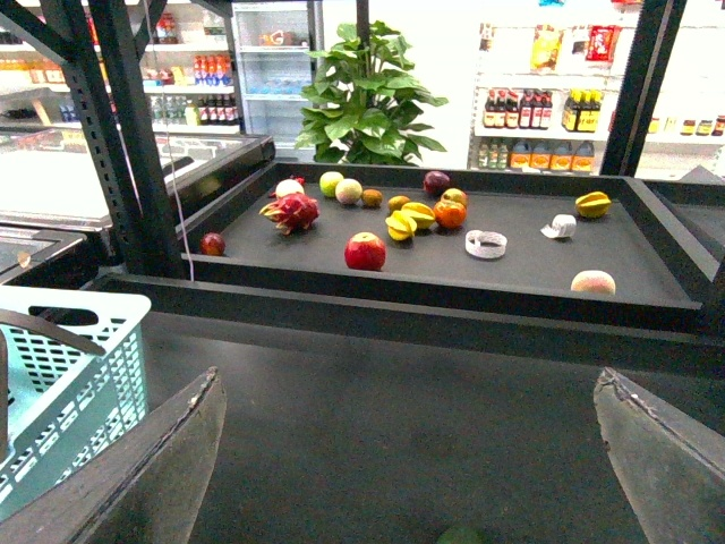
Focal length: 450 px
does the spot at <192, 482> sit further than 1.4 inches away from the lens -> yes
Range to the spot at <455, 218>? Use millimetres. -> about 1208 millimetres
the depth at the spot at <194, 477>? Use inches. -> about 3.3 inches
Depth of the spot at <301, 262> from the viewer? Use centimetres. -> about 108.3 centimetres
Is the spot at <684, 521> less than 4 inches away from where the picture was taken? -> yes
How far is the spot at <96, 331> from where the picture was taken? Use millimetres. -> about 611 millimetres
